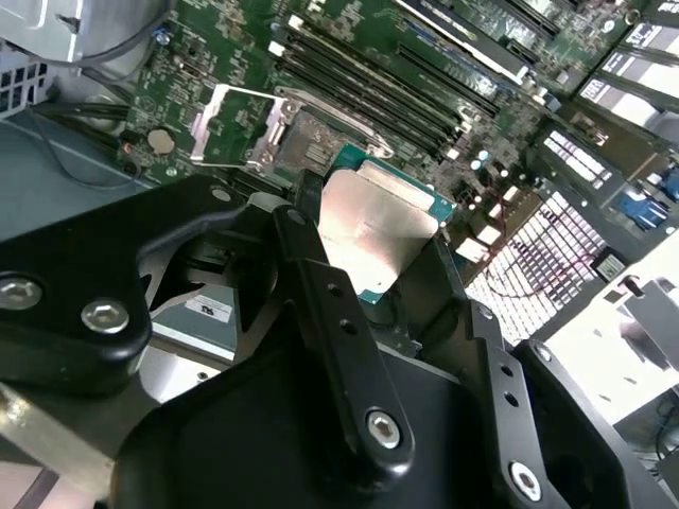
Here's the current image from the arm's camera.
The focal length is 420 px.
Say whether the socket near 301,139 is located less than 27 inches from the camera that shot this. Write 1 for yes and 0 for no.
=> 1
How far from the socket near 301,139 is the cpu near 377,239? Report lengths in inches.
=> The cpu near 377,239 and the socket near 301,139 sit about 7.9 inches from each other.
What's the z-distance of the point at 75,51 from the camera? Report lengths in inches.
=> The camera is separated from the point at 75,51 by 8.9 inches.
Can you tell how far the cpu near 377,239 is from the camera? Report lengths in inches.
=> Along the camera's viewing axis, the cpu near 377,239 is 5.9 inches out.
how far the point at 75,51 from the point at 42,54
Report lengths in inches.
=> The actual distance between the point at 75,51 and the point at 42,54 is close to 0.7 inches.
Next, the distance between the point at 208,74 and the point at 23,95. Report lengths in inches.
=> The estimated distance from the point at 23,95 to the point at 208,74 is 5.2 inches.
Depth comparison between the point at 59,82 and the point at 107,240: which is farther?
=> Of the point at 59,82 and the point at 107,240, the one farther from the camera is the point at 59,82.
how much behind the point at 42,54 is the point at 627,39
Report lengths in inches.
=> Behind the point at 42,54, at a greater camera distance, sits the point at 627,39, by 2.5 inches.
